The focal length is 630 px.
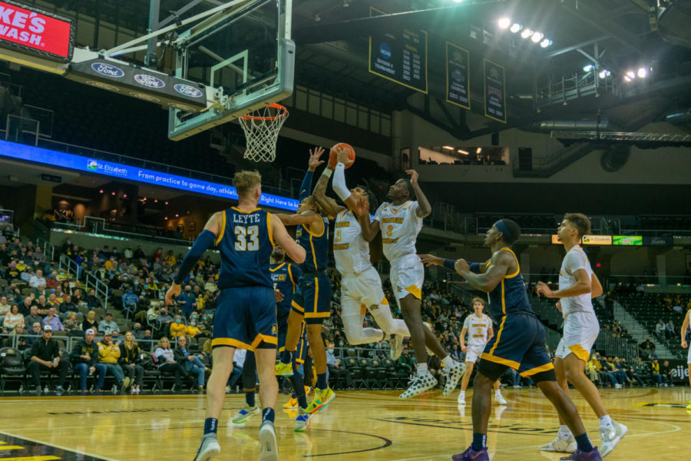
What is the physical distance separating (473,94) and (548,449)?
2935cm

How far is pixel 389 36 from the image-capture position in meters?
20.1

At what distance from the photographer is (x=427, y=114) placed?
119ft

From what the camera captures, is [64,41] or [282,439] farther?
[64,41]

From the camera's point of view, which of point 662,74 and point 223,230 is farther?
point 662,74

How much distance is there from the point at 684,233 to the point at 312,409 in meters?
35.8

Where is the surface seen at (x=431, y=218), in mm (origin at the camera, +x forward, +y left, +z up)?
(34406, -4741, 653)

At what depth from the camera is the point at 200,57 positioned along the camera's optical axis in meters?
10.2

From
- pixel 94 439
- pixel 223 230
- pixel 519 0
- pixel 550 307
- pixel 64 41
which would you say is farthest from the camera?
pixel 550 307

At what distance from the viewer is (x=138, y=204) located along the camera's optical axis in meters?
31.4

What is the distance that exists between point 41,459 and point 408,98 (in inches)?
1364

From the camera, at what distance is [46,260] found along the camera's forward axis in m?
19.6

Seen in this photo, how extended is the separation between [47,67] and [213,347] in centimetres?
555

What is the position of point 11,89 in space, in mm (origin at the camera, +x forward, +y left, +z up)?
(23047, 12267, 5180)

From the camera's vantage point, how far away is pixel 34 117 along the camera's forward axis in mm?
22734

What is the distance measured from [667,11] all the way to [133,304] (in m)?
17.4

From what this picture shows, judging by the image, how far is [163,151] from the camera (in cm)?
2666

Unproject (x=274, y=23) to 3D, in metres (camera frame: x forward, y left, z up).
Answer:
(9.29, 1.05, 3.07)

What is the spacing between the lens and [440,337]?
2108 cm

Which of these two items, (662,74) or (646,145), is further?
(646,145)

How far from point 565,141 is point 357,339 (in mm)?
32025

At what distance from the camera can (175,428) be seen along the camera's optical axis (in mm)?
6430

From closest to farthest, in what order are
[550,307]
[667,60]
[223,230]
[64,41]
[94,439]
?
1. [223,230]
2. [94,439]
3. [64,41]
4. [667,60]
5. [550,307]
